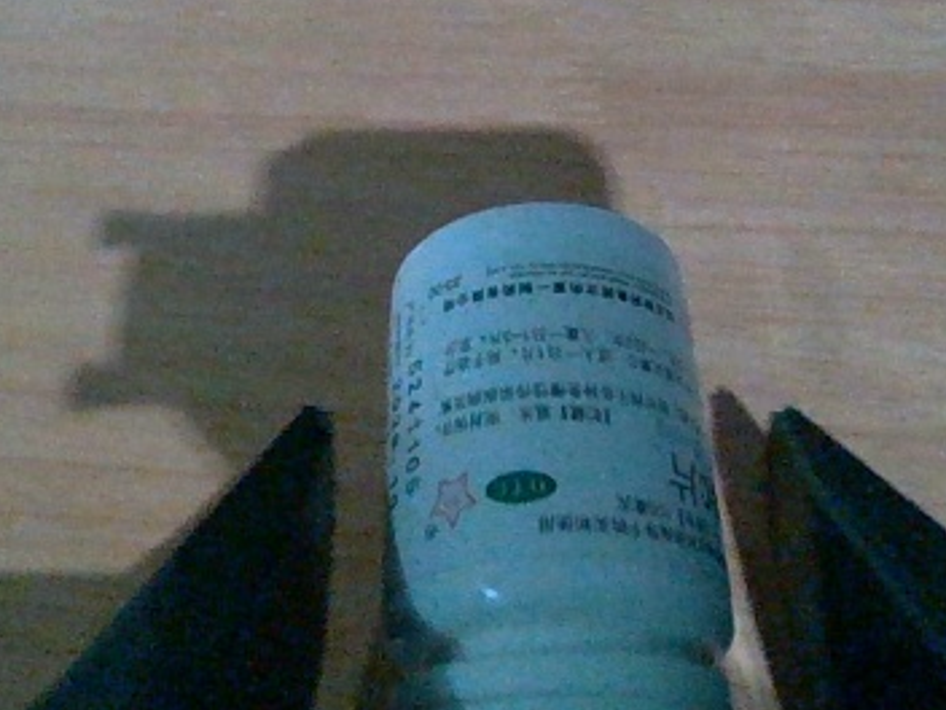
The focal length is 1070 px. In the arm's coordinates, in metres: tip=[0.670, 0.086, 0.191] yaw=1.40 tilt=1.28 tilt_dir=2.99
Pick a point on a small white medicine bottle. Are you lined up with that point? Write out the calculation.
Small white medicine bottle: pixel (557, 584)
Spot straight below the gripper: (539, 449)
Error right in the picture ≈ 0.001 m
Error up in the picture ≈ -0.018 m
Picture right, in the arm's axes = (cos(yaw), sin(yaw)) = (cos(1.40), sin(1.40)) = (0.170, 0.985)
Picture up, in the arm's axes = (-sin(yaw), cos(yaw)) = (-0.985, 0.170)
Move = error right × picture right + error up × picture up = 0.001 × (0.170, 0.985) + (-0.018) × (-0.985, 0.170) = (0.018, -0.002) m
New position = tip + move = (0.670, 0.086) + (0.018, -0.002) = (0.688, 0.084) m
Distance to move = √(0.018² + (-0.002)²) = 0.018 m
Lined up (within 0.02 m)? 0.018 < 0.02, so yes
